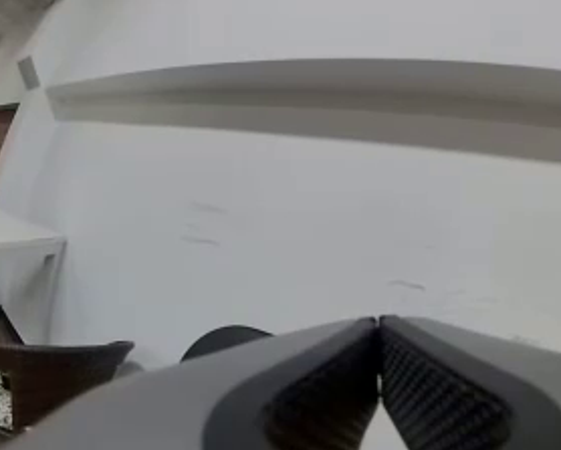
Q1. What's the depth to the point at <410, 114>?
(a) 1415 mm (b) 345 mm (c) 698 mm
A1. (c)

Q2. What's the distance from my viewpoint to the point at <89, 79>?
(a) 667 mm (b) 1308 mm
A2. (b)

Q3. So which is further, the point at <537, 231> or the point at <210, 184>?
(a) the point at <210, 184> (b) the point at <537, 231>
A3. (a)

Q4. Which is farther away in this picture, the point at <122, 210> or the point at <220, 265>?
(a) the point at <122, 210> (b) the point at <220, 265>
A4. (a)

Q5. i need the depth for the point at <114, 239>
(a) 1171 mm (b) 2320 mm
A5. (a)

